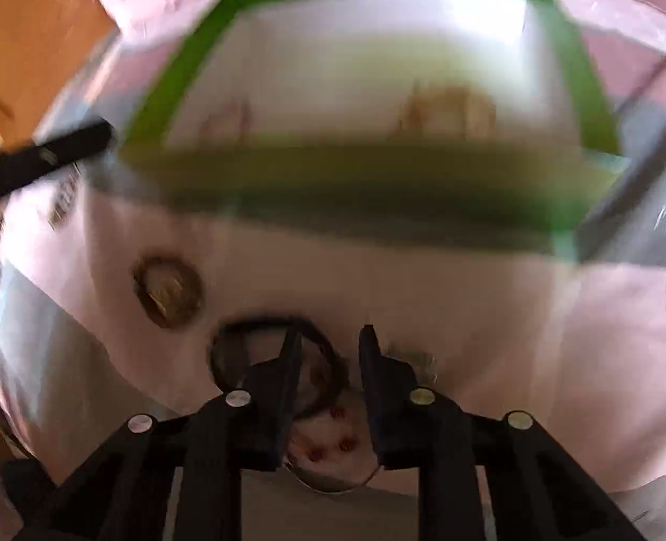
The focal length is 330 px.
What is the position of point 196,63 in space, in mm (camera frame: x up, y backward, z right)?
(171, -214, -114)

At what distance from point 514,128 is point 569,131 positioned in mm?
43

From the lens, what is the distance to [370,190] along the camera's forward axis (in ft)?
0.52

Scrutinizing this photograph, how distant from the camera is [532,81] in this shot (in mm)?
179

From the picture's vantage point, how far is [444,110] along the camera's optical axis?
0.17 meters

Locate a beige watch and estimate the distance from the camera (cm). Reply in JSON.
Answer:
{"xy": [447, 116], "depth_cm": 16.9}

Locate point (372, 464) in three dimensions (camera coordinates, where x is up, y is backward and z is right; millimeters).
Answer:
(-100, -146, 20)

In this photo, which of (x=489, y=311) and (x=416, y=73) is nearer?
(x=489, y=311)

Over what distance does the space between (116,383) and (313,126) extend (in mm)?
245

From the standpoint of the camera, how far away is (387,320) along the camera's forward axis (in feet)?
0.55

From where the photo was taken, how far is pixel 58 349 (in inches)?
9.09

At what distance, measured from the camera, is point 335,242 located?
0.19 m

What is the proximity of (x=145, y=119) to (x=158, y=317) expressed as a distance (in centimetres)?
14.0

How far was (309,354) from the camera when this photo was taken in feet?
0.56

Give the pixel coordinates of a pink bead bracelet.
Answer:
(230, 121)

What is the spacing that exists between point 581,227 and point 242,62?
1.035 feet

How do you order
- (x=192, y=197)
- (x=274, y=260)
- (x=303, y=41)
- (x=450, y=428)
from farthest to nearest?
(x=303, y=41), (x=192, y=197), (x=274, y=260), (x=450, y=428)

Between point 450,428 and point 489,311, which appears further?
point 489,311

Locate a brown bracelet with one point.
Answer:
(167, 291)

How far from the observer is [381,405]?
0.08 meters
